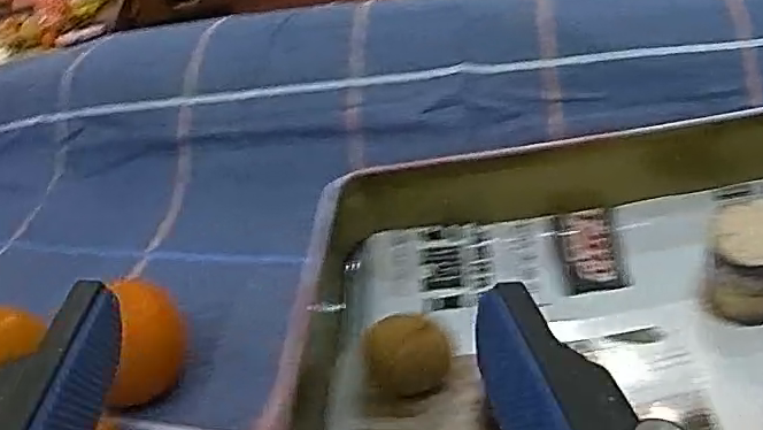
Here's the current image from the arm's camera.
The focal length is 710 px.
Input: Put a dot at the midpoint of the little jar at (758, 251) and the small brownish round fruit at (408, 354): is the small brownish round fruit at (408, 354) to the dot's left or right?
Options: left | right
Output: left
Input: If I exchange the positions of the little jar at (758, 251) and the small brownish round fruit at (408, 354), which way does the small brownish round fruit at (408, 354) travel in this photo, right or left?
Options: left | right
Output: right
